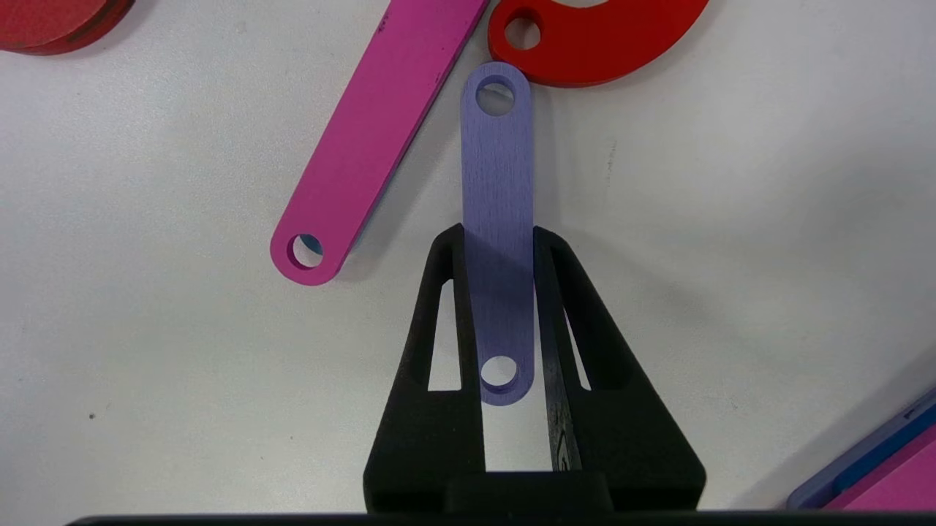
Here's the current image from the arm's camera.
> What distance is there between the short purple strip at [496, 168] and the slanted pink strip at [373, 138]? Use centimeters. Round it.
Close to 3 centimeters.
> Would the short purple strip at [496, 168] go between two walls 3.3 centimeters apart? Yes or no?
yes
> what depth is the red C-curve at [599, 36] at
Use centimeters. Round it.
The depth is 12 centimeters.
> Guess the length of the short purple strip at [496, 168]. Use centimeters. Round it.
Roughly 9 centimeters at its longest.
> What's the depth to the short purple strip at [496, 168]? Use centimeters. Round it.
Approximately 11 centimeters.
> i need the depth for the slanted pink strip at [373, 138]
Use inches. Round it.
Estimated at 5 inches.
